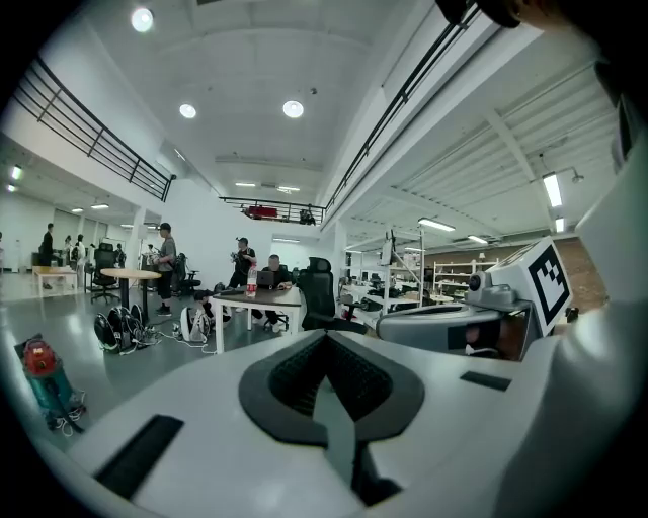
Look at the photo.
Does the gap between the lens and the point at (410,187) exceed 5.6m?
No.
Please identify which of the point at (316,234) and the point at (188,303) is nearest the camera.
The point at (188,303).
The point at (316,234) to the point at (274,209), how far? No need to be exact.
2.1m.
